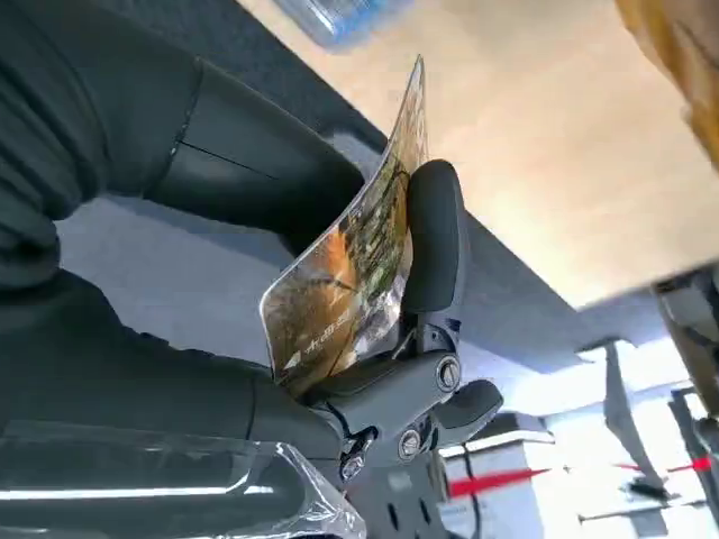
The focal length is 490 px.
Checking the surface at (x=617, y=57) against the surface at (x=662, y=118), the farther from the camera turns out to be the surface at (x=662, y=118).
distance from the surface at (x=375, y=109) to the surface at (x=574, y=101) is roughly 116 mm
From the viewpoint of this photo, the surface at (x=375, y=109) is 263 mm away.
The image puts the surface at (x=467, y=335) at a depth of 2834 mm.
